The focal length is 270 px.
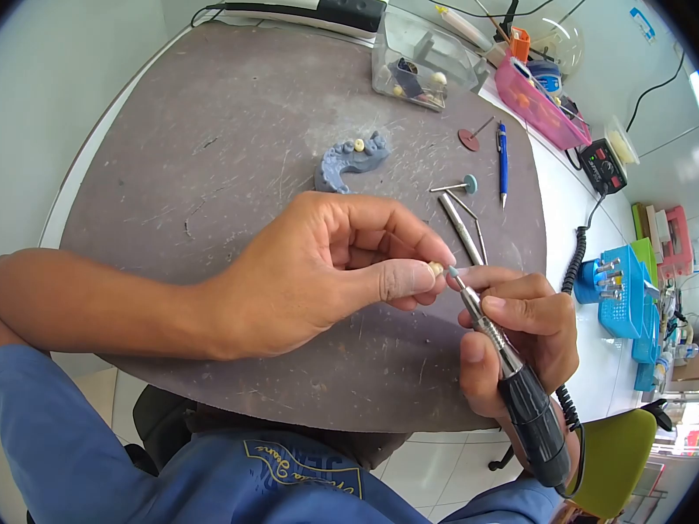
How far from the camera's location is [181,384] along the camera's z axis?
5.71 inches

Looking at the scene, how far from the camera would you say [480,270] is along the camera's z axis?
0.457 ft

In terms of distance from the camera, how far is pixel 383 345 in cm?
18.9

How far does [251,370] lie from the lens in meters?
0.16

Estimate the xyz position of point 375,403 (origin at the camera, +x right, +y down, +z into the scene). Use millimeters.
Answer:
(20, 104, 179)

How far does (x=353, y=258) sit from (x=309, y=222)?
0.05 m

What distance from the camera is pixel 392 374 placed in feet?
0.61

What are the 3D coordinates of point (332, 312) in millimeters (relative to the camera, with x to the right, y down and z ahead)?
(-8, 22, 117)

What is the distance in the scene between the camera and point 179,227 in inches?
6.43

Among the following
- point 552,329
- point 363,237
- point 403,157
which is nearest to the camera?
point 552,329

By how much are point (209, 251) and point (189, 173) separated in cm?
6.8

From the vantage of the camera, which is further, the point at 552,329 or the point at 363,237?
the point at 363,237

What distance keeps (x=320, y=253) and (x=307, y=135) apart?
4.94 inches

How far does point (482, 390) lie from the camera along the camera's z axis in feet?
0.36

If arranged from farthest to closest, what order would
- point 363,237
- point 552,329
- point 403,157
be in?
point 403,157 → point 363,237 → point 552,329

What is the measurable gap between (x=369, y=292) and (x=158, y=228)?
158mm

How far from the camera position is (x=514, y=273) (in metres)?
0.14

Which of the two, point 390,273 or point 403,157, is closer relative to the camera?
point 390,273

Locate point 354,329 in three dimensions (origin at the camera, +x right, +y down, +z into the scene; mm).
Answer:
(3, 47, 185)

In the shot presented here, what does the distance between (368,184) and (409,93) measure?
0.392ft

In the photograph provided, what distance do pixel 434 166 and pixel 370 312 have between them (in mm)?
146

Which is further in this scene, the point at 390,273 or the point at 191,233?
the point at 191,233

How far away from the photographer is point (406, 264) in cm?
13.4
